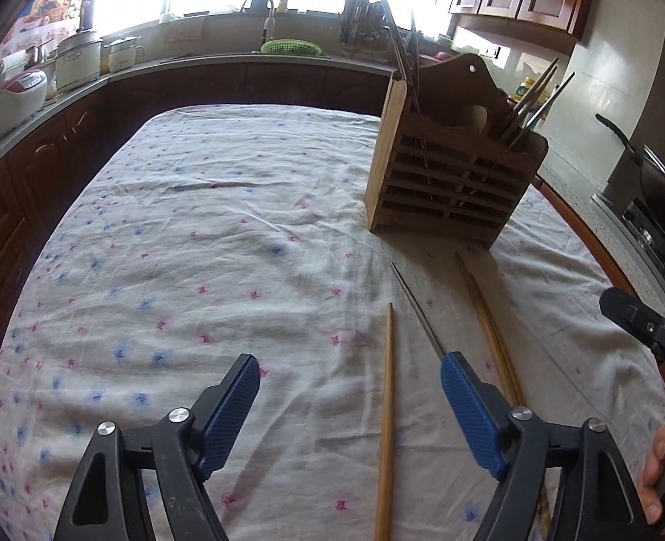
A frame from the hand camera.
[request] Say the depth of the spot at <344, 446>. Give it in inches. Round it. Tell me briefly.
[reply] Maybe 5 in.
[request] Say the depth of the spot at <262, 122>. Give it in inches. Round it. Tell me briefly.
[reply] Maybe 17 in.
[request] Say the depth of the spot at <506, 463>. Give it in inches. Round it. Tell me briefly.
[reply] Maybe 2 in.
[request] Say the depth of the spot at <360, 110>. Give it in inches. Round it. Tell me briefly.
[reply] Maybe 46 in.
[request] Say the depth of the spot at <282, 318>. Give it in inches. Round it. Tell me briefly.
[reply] Maybe 7 in.
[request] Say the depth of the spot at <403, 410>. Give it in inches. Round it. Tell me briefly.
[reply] Maybe 6 in.
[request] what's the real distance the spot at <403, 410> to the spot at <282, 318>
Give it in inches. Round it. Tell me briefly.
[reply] My estimate is 4 in.
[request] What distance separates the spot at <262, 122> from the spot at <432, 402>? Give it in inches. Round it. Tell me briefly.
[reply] It comes to 18 in.
